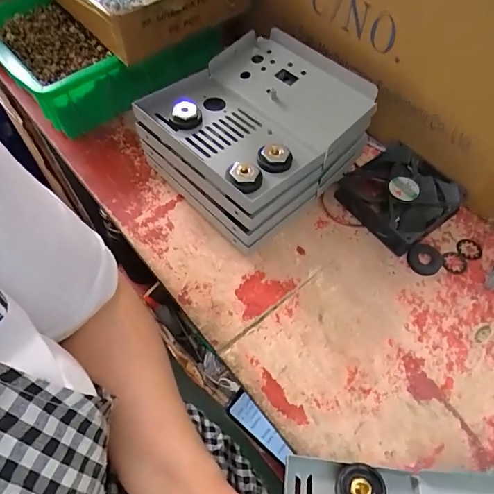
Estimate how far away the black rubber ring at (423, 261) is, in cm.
37.8
